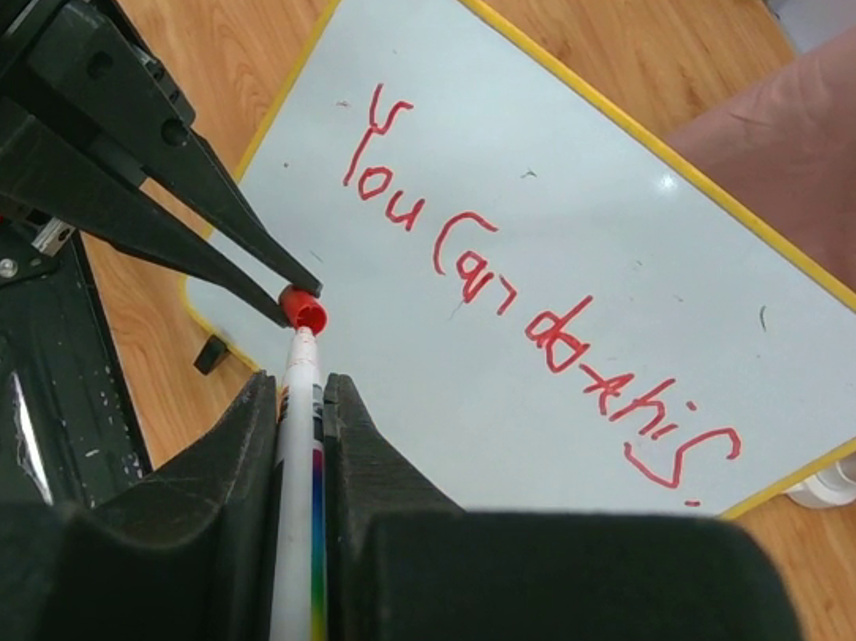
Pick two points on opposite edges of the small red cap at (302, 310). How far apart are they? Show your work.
Physical size ≈ 1.9 cm
Endpoints: (283, 291), (321, 329)
Size in the image = √((321 - 283)² + (329 - 291)²) = 54 px
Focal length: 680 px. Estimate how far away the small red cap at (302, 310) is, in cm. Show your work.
Distance = focal length × physical size / size in the image = 680 × 1.9 / 54 = 23.9 cm
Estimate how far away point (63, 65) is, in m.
0.17
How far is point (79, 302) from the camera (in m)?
0.51
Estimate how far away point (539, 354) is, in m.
0.38
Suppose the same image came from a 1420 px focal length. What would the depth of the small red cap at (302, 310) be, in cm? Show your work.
Distance = focal length × physical size / size in the image = 1420 × 1.9 / 54 = 50.0 cm
